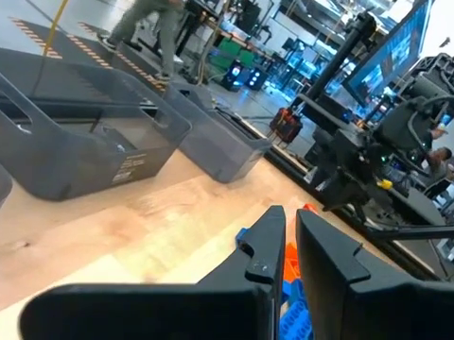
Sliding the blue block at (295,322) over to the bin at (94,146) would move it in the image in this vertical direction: up.
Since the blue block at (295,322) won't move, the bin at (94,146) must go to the right in the image to meet it.
